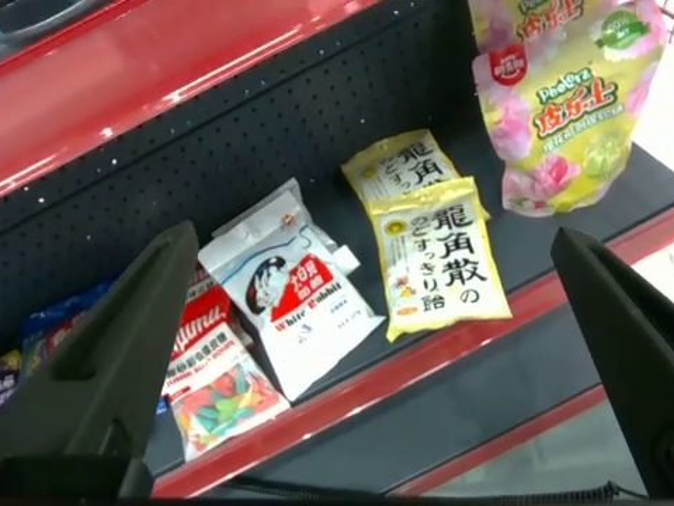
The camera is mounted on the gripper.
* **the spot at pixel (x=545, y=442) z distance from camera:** 84.9 centimeters
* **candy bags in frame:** Yes
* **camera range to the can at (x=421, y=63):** Not found
